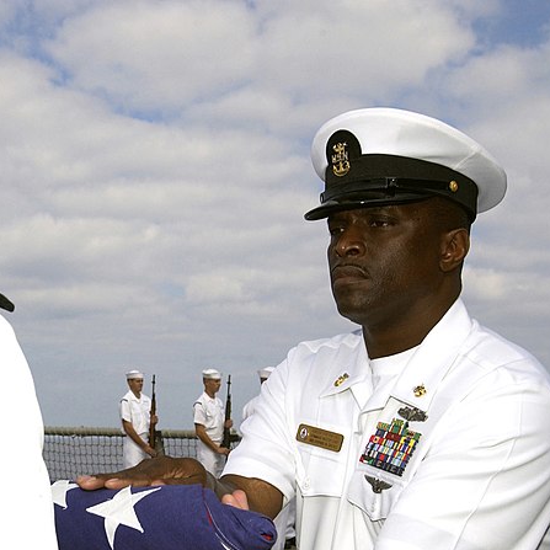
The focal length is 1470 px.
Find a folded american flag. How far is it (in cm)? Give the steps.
Location: (156, 528)
Opposite edges: (55, 518), (275, 538)
Apparent size = √((275 − 55)² + (538 − 518)²) = 221 px
Real size ≈ 29.3 cm
Distance = focal length × real size / apparent size = 1470 × 29.3 / 221 = 194.9 cm
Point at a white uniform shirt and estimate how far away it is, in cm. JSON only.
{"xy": [432, 494], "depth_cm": 218.2}
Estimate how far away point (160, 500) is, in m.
1.967
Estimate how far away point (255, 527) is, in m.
1.925
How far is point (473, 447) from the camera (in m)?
2.193
